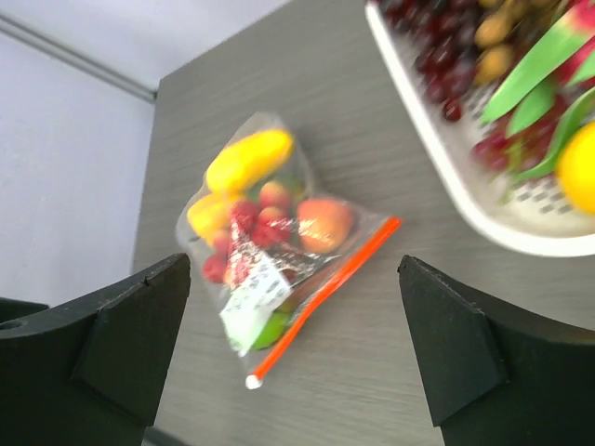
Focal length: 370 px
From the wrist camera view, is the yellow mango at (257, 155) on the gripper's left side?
yes

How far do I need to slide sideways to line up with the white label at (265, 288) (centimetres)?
3.2 centimetres left

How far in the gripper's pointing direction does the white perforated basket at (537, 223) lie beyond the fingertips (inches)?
4.5 inches

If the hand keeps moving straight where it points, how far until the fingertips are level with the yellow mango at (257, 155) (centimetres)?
26.4 centimetres

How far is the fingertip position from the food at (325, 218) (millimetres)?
242 millimetres

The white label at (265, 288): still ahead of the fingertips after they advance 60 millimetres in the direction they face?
yes

